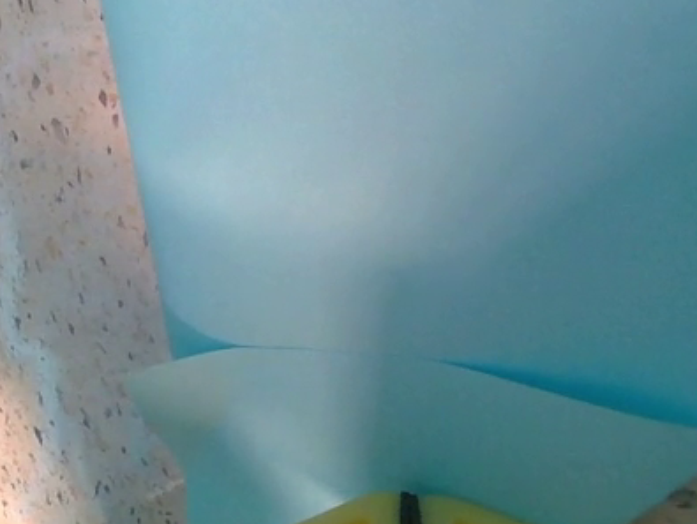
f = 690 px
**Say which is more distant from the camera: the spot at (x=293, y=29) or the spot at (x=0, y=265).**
The spot at (x=0, y=265).

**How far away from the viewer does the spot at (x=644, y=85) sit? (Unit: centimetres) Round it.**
6 cm.

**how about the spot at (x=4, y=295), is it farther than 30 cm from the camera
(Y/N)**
N.

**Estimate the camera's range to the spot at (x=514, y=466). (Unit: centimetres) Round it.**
8 cm.

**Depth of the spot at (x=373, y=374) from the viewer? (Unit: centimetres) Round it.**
9 cm.

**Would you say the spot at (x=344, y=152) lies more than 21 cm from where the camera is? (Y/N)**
N.

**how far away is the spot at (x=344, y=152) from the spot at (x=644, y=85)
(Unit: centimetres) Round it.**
4 cm.

